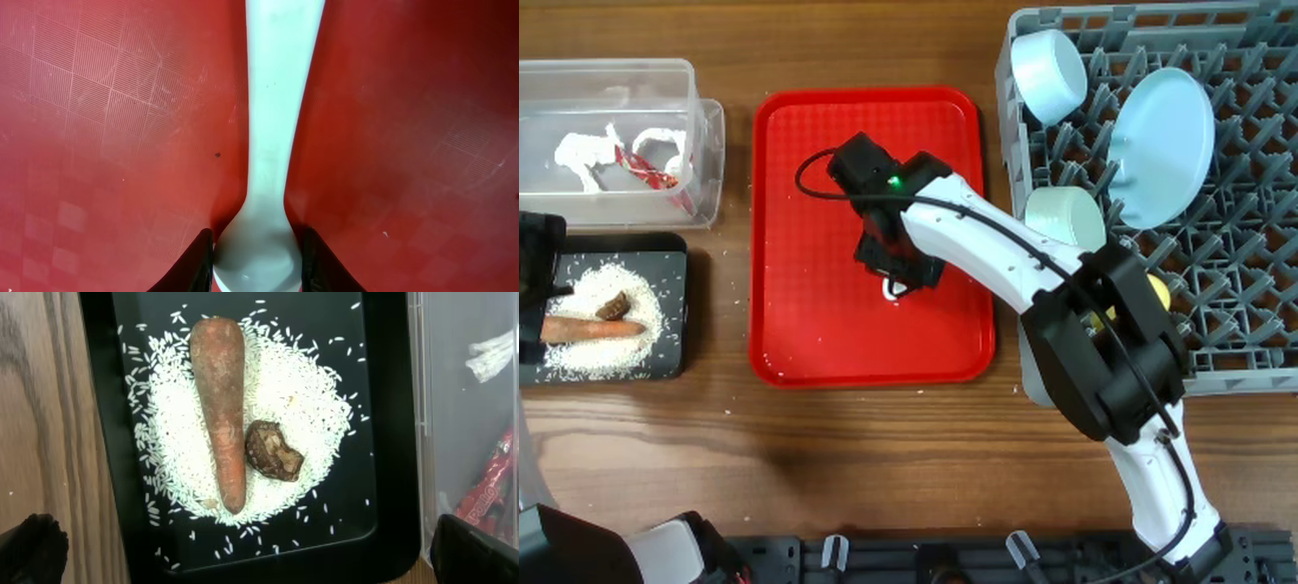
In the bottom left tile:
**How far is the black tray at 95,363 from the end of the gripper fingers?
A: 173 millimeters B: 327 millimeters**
A

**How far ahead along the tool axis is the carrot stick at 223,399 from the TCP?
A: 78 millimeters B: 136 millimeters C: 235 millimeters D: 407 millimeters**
B

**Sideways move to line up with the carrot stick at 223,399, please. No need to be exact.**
15 millimeters left.

